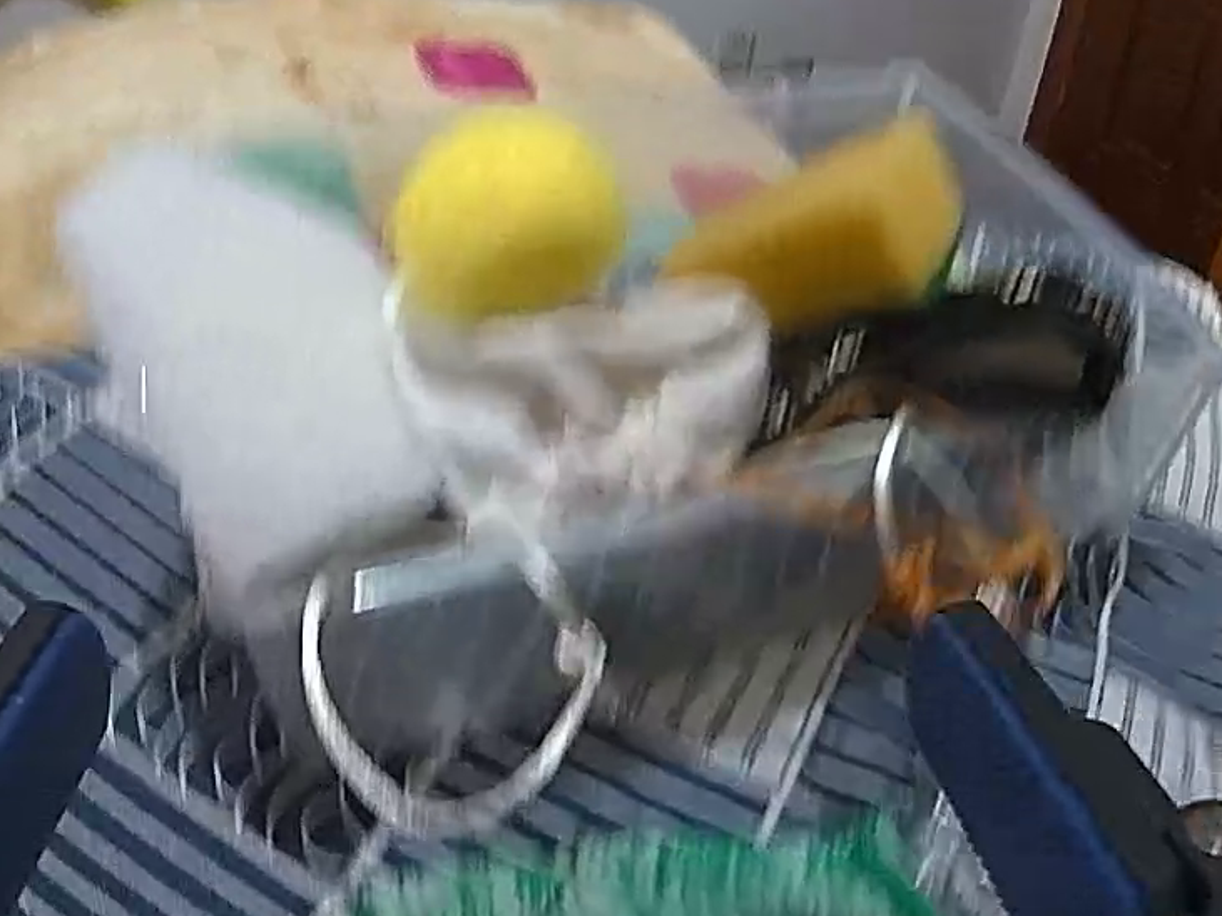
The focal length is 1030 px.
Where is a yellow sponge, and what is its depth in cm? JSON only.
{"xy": [856, 234], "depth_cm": 21.0}
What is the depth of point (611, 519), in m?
0.188
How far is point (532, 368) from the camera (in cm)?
19.1
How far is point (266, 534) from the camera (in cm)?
16.7
